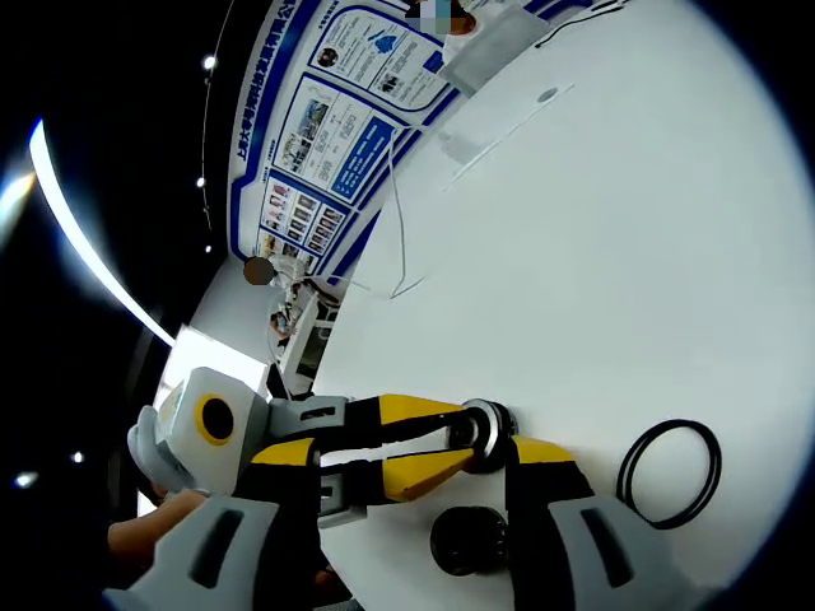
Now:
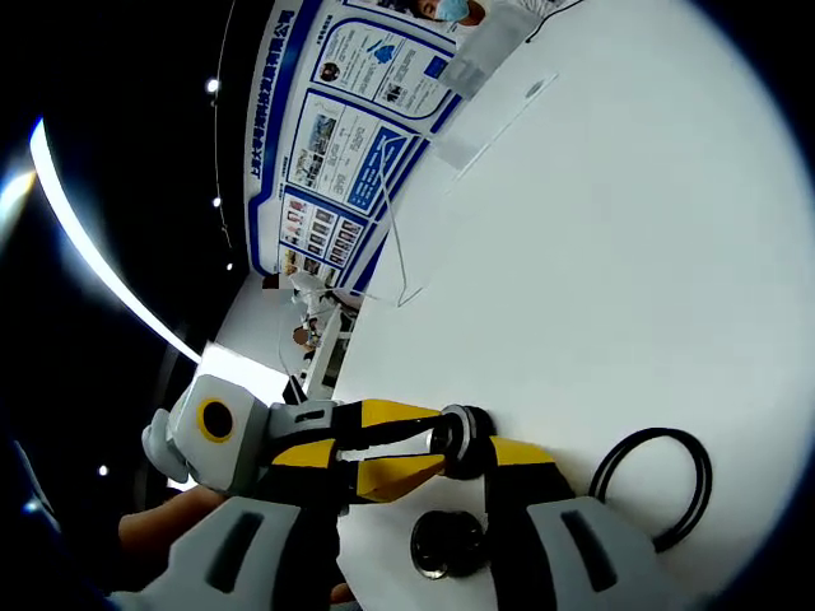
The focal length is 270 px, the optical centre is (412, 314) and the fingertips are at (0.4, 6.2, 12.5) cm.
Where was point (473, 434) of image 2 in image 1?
[500, 428]
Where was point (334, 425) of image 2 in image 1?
[347, 423]
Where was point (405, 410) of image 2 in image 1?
[426, 405]
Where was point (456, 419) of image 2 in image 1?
[481, 413]
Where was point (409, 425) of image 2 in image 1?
[430, 421]
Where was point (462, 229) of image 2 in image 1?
[469, 225]
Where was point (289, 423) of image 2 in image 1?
[294, 420]
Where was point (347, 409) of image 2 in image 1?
[361, 405]
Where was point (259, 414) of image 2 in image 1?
[259, 411]
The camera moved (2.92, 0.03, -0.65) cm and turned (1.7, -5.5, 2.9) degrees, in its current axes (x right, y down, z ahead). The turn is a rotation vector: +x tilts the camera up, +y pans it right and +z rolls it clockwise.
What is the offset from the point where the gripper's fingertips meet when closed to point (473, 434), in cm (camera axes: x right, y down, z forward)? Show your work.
Match in image 1: (500, 428)
Lens distortion: too large to triangulate
Estimated depth ≈ 12.3 cm
Right of the camera ≈ 3.0 cm
Down from the camera ≈ 6.0 cm
From the fingertips = (right, down, depth) - fingertips = (3.0, 6.0, 12.3) - (0.4, 6.2, 12.5) = (2.6, -0.2, -0.2) cm
Would the fingertips close on that exact spot? maybe
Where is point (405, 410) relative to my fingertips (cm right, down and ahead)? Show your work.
Match in image 1: (426, 405)
Lens distortion: small
Corrected for the turn = (426, 405) rotated by (-1.7, 5.5, -2.9) degrees = (457, 414)
Disparity in x = 457 - 405 = 52 px
Pixels from centre = 457 - 412 = 45 px
Depth = (focal length * move right - pixels from centre * move ahead) / disparity = (270 * 2.92 - 45 * (-0.65)) / 52 = (788.4 - (-29.25)) / 52 = 817.65 / 52 = 15.7 cm
Right of the camera ≈ -0.4 cm
Down from the camera ≈ 5.8 cm
From the fingertips = (right, down, depth) - fingertips = (-0.4, 5.8, 15.7) - (0.4, 6.2, 12.5) = (-0.8, -0.4, 3.2) cm
Would the fingertips close on that exact spot? no
